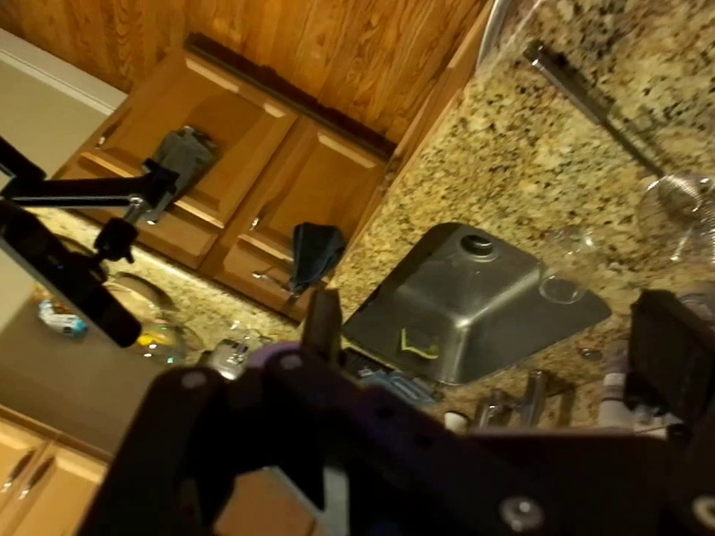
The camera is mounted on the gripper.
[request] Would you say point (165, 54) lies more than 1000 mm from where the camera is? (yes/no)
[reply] Yes
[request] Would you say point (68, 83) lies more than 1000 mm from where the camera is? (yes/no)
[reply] Yes
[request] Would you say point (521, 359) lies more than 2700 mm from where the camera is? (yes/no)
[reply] No
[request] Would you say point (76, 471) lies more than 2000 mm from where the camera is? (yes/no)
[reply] No
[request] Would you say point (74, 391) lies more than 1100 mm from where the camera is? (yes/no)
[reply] Yes
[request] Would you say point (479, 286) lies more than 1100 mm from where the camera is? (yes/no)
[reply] Yes
